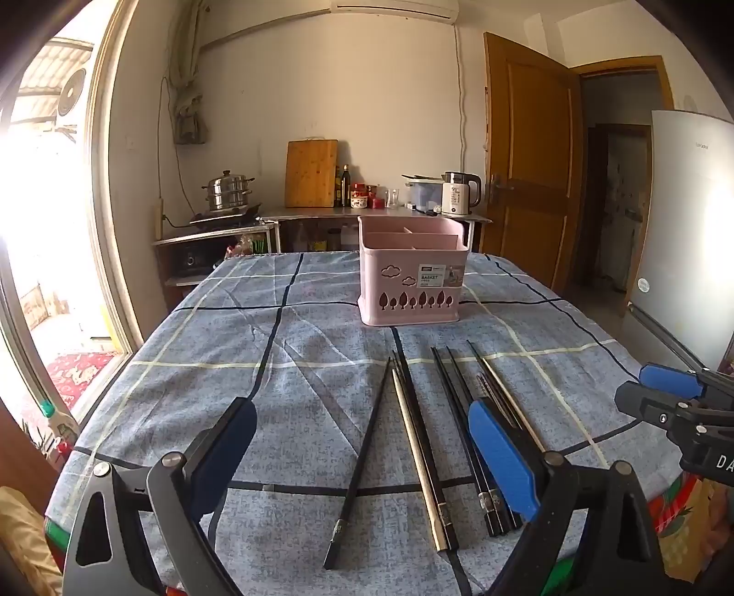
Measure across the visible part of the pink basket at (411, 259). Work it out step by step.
Actual span ≈ 14.6 cm
Edges: (360, 270), (464, 270)
Span in pixels = 464 − 360 = 104 px
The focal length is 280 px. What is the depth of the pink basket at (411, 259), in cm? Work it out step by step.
Depth = focal length × actual span / span in pixels = 280 × 14.6 / 104 = 39.3 cm
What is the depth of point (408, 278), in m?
0.373
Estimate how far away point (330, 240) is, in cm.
166.9
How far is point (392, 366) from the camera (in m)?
0.318
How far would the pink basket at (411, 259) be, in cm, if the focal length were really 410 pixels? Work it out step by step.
Depth = focal length × actual span / span in pixels = 410 × 14.6 / 104 = 57.6 cm
